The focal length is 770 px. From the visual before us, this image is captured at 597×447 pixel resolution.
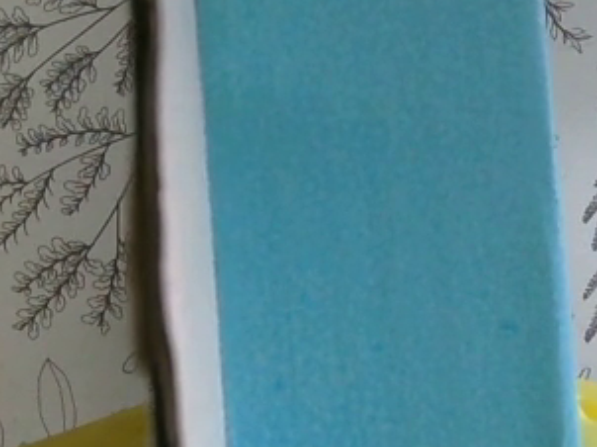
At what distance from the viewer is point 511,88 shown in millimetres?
55

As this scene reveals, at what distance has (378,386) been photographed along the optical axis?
56 millimetres

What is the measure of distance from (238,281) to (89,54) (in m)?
0.148

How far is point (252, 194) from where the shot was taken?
0.055 m

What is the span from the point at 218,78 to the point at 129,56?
14.2 cm

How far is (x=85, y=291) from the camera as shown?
0.192 metres

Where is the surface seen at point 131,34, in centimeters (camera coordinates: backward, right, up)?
(-18.5, -4.0, 4.5)

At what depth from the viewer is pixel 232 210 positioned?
55 millimetres

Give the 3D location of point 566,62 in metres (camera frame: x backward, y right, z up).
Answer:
(-0.183, 0.067, 0.040)

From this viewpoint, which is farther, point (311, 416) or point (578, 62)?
point (578, 62)

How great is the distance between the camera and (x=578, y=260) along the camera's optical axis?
0.612 ft

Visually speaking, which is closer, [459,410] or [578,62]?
[459,410]

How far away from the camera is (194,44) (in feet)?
0.176

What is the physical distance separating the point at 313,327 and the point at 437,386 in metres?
0.010

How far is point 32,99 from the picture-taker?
190 millimetres

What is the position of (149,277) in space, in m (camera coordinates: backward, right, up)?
(-0.191, -0.035, -0.012)

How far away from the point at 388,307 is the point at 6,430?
16.4 cm

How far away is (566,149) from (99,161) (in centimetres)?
11.4

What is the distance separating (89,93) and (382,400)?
15.1cm

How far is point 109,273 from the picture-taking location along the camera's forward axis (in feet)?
0.629

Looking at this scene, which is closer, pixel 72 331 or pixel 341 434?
pixel 341 434
